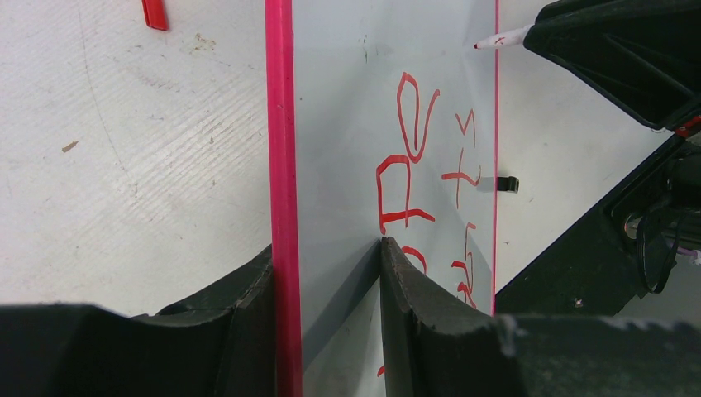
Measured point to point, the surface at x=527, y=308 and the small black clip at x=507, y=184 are 15.0 cm apart.
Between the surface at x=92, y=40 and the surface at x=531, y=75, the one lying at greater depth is the surface at x=531, y=75.
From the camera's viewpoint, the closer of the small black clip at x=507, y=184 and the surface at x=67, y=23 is the surface at x=67, y=23.
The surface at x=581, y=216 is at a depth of 38.2 cm.
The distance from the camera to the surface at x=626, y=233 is 39.8 cm.
